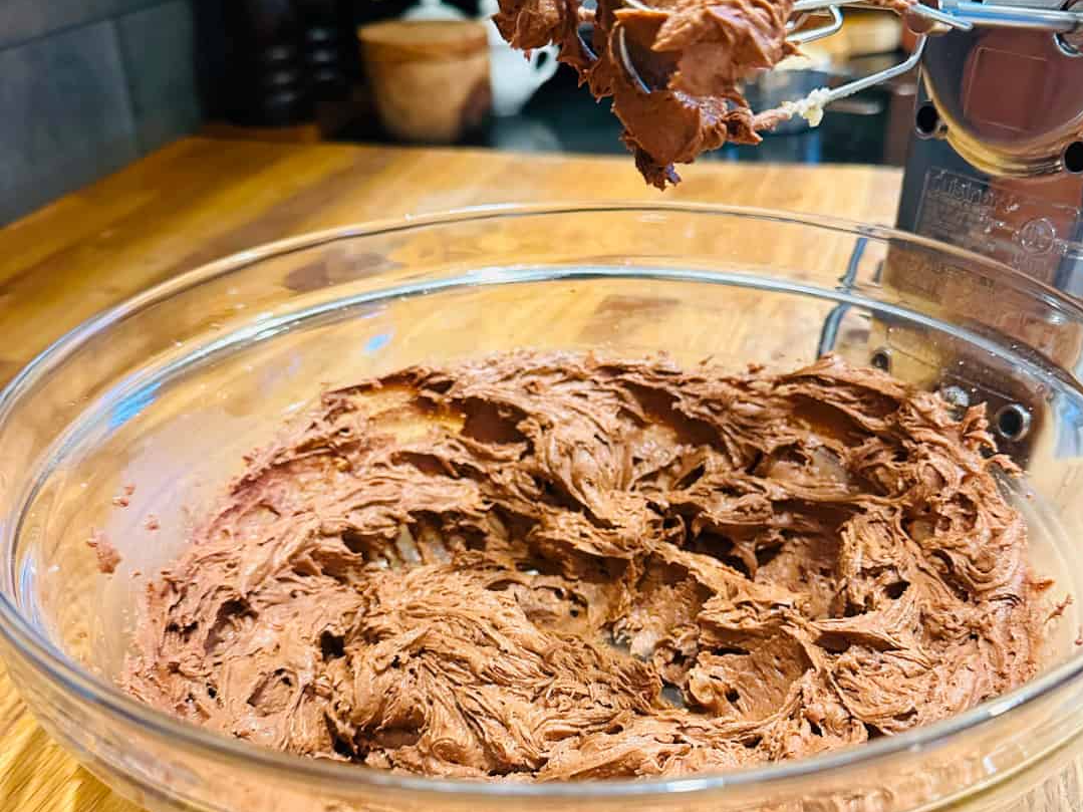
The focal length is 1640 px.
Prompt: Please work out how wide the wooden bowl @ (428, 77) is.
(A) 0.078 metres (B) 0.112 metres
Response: (B)

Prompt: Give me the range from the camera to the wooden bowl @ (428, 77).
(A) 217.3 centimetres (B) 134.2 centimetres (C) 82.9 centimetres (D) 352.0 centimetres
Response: (B)

